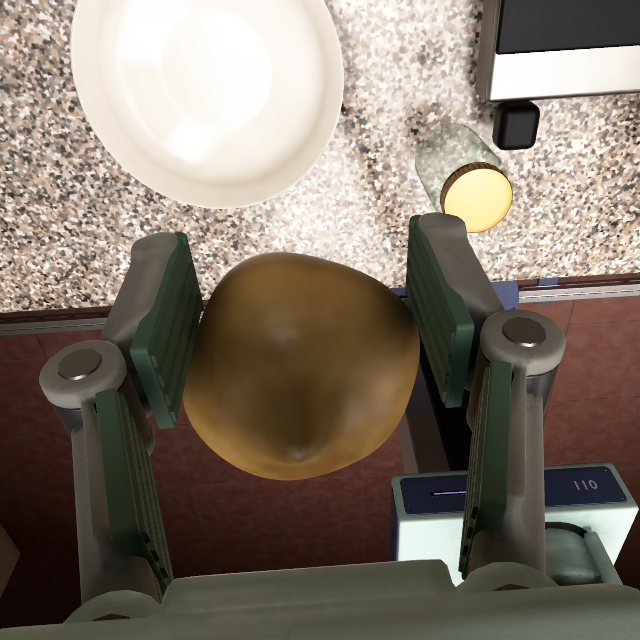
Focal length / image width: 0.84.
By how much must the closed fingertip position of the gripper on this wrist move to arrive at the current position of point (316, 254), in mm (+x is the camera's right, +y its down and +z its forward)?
(0, -68, 490)

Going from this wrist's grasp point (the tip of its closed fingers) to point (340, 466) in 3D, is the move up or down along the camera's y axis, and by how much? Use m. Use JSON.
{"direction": "down", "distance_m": 0.048}

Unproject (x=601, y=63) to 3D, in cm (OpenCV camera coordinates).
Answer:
(24.6, -22.4, 47.6)

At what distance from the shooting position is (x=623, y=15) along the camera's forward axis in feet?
1.474

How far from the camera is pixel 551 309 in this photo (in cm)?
177.9

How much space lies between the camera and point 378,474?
7.301 ft

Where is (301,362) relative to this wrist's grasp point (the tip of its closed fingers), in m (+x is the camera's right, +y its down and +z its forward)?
(0.000, 0.017, -0.011)

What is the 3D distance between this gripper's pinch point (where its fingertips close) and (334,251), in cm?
49.4

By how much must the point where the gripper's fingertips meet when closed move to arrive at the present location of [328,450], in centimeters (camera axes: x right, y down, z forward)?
(0.6, 4.0, -0.1)

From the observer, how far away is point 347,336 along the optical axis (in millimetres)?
127

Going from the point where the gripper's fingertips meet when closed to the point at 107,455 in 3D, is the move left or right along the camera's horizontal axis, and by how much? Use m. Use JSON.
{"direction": "left", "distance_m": 0.029}

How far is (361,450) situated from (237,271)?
58 millimetres

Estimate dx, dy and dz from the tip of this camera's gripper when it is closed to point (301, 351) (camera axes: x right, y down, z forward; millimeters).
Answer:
(0, 15, -11)

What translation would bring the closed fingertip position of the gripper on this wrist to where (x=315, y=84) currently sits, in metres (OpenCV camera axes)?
(0.000, -0.210, 0.367)

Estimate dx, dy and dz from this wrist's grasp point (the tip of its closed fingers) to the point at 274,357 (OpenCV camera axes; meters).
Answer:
(-0.006, 0.016, -0.011)

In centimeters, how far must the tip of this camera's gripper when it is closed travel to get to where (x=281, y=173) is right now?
42.0

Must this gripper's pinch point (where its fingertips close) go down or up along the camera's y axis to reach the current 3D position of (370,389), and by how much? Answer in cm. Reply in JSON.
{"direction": "down", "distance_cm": 2.5}

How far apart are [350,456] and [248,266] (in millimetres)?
57

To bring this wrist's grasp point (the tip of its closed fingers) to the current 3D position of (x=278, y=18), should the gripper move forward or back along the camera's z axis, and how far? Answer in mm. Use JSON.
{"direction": "forward", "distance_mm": 341}

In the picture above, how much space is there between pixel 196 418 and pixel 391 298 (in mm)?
58
